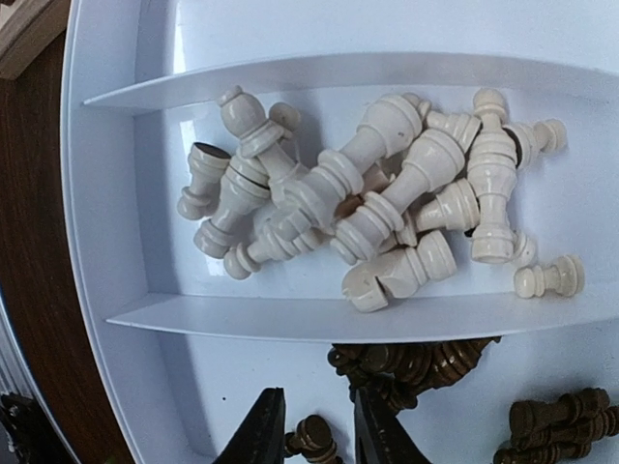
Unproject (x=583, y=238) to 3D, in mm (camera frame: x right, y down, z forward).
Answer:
(109, 4, 102)

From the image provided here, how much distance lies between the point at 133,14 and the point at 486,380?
22.2 cm

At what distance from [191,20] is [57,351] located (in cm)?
20.8

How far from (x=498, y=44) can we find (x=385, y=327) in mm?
110

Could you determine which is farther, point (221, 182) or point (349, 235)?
point (221, 182)

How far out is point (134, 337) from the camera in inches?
4.68

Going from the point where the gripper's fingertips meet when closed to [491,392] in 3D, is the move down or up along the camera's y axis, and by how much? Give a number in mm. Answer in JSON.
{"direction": "down", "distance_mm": 17}

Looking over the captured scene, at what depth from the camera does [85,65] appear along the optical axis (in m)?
0.09

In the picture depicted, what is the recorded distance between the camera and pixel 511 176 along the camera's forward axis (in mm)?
86

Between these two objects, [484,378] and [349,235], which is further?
[484,378]

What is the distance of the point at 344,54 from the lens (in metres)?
0.08

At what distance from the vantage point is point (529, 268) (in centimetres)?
10.2

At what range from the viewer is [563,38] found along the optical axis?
9.0cm

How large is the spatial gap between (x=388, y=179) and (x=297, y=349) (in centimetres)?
7.5

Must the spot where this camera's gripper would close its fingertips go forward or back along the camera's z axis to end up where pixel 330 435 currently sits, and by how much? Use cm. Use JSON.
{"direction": "forward", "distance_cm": 3.2}

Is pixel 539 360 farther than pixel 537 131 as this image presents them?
Yes

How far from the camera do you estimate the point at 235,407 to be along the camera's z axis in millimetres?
136

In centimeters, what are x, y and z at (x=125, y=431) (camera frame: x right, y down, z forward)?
(-7.9, 8.5, 10.4)

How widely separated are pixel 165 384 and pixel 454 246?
14.3 cm

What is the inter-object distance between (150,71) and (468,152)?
0.419ft

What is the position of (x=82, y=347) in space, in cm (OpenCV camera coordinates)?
(-13.7, 7.0, 15.2)

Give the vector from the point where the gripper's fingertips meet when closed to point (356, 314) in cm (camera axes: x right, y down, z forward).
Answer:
(1.2, -2.6, 1.4)

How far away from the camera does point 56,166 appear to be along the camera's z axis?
0.14 metres

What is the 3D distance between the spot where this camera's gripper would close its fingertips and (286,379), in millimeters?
41

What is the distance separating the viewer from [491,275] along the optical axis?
11.1cm
